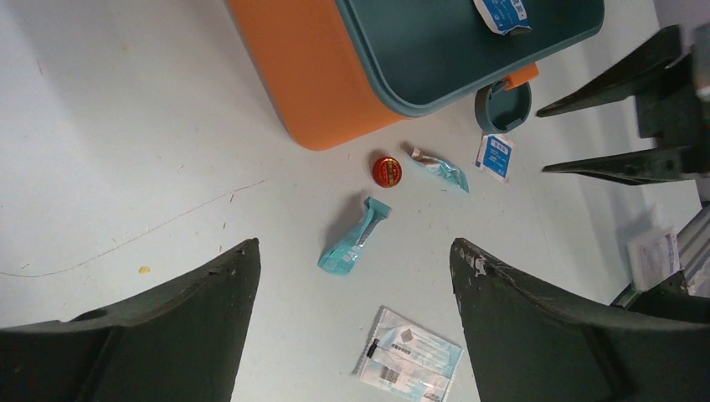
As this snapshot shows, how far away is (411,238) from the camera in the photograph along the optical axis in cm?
32.2

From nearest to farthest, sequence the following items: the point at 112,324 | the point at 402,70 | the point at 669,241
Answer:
the point at 112,324
the point at 402,70
the point at 669,241

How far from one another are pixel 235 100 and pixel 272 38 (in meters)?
0.059

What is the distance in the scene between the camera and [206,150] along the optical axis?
24.3 centimetres

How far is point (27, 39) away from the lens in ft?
0.658

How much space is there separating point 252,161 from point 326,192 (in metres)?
0.061

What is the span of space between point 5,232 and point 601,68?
644mm

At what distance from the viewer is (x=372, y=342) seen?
295mm

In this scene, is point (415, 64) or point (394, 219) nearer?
point (415, 64)

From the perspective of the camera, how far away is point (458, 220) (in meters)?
0.351

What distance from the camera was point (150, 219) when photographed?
0.225 meters

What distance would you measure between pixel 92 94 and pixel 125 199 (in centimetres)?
6.6

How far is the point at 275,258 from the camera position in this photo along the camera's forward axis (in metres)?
0.262

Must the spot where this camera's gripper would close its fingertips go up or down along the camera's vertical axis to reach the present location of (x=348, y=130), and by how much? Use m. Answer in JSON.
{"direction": "up", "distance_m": 0.060}

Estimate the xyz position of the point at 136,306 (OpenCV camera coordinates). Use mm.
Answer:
(-49, 23, 79)

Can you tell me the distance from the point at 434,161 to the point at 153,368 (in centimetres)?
28.8

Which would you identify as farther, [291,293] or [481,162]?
[481,162]

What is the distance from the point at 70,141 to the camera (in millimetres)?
207

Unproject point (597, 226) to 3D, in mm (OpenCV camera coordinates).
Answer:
(315, 33, 470)

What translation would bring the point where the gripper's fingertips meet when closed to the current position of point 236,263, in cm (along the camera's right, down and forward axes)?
(-3.9, 0.2, -3.0)

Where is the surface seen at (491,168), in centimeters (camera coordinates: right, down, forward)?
(13.9, -3.4, 37.5)

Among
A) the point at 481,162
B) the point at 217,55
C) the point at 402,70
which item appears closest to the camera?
the point at 402,70

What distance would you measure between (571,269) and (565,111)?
21.5 cm

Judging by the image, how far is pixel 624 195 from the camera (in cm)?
50.8

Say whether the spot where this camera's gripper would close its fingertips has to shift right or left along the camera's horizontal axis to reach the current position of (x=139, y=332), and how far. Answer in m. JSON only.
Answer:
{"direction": "left", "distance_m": 0.039}

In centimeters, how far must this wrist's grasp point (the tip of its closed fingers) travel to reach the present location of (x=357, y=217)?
14.7

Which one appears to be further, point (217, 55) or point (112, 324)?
point (217, 55)
